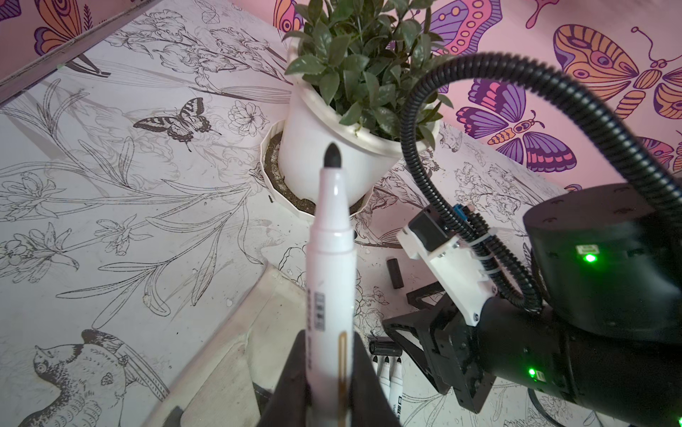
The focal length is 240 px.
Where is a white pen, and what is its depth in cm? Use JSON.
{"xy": [332, 255], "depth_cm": 5.8}
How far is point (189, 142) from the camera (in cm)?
29.5
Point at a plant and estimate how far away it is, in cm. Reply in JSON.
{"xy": [366, 55], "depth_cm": 17.8}
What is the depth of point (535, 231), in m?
0.14
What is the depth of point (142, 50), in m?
0.33
